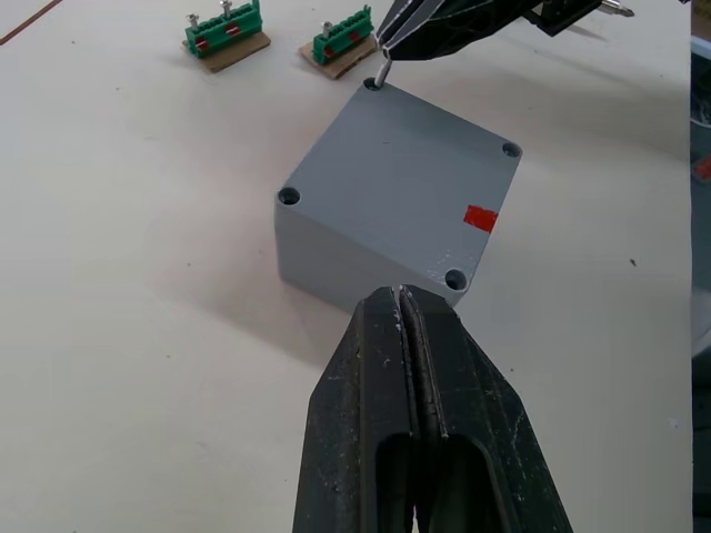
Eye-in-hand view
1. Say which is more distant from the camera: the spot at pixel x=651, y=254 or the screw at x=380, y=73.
spot at pixel x=651, y=254
